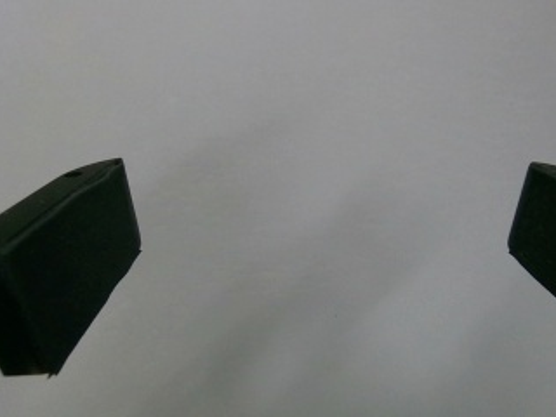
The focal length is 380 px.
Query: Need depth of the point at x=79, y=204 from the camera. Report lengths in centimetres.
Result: 7.1 cm
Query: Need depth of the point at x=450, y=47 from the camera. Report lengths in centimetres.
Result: 22.6 cm
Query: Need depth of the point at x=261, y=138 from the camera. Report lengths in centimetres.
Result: 20.2 cm
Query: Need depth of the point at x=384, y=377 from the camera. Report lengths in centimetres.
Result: 14.7 cm
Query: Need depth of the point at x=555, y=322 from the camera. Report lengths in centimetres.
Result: 15.3 cm
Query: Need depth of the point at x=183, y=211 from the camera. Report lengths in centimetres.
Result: 18.5 cm
